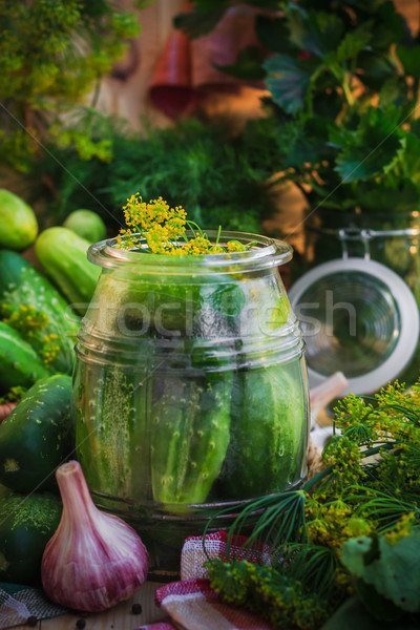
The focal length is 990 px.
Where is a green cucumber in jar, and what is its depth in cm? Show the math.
Location: (266, 432)
Edges: (252, 497), (279, 365)
Apparent size = sqrt((279 - 252)^2 + (497 - 365)^2) = 135 px
Real size ≈ 6.1 cm
Depth = focal length * real size / apparent size = 990 * 6.1 / 135 = 44.7 cm
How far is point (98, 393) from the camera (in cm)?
45.7
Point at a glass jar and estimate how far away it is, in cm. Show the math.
Location: (190, 386)
Edges: (168, 569), (209, 232)
Apparent size = sqrt((209 - 168)^2 + (569 - 232)^2) = 339 px
Real size ≈ 15.4 cm
Depth = focal length * real size / apparent size = 990 * 15.4 / 339 = 45.0 cm
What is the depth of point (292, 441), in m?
0.467
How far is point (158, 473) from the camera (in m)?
0.445
